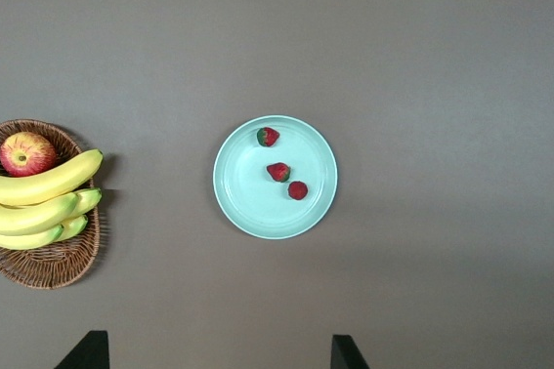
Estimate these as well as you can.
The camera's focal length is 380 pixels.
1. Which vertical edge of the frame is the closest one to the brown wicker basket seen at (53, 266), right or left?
left
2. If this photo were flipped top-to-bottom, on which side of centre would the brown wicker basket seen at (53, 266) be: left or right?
left
